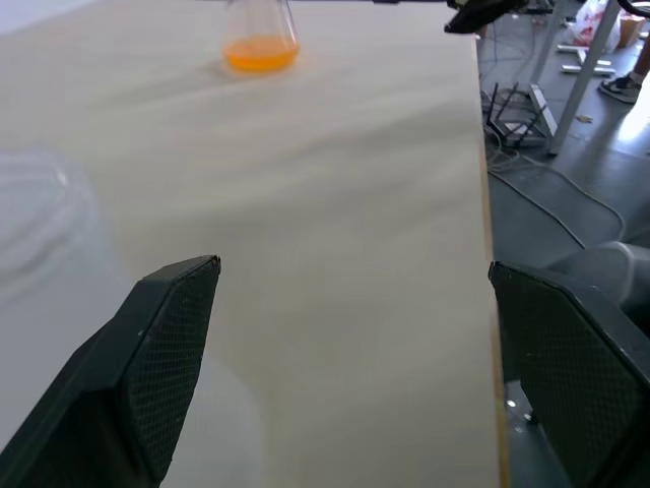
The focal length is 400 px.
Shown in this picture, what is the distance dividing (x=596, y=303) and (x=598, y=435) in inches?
0.86

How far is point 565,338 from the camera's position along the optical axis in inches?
2.84

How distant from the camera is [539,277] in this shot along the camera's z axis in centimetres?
8.2

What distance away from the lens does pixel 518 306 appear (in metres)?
0.089

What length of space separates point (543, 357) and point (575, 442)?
16 mm

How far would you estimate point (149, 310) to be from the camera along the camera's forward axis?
67 millimetres

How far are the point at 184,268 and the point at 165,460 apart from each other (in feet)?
0.119

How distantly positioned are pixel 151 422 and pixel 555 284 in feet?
0.250

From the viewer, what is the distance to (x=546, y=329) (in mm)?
78

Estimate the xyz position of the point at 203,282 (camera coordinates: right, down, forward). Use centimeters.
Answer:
(-2.7, 0.8, 8.9)

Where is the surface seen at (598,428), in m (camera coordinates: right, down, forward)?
(0.044, 0.029, 0.064)

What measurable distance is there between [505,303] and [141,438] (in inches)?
3.18

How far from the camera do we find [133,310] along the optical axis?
2.65 inches

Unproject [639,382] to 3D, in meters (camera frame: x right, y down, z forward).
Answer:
(0.046, 0.020, 0.057)

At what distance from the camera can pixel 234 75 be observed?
454 millimetres

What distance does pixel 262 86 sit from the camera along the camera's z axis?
0.434 metres

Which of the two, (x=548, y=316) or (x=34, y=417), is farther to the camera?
(x=548, y=316)

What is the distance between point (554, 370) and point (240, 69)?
1.552ft

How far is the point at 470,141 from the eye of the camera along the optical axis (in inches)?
13.46
